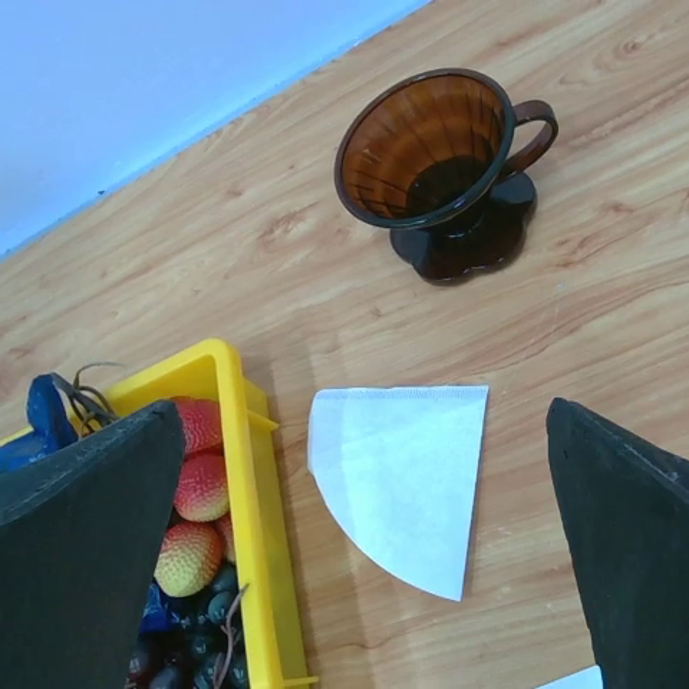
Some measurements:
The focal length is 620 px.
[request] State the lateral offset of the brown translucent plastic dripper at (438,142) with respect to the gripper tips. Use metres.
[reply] right: 0.050 metres
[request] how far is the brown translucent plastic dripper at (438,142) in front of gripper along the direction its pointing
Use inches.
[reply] ~10.2 inches
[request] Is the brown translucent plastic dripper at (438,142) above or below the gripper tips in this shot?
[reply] above
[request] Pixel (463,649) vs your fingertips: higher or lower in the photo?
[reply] lower
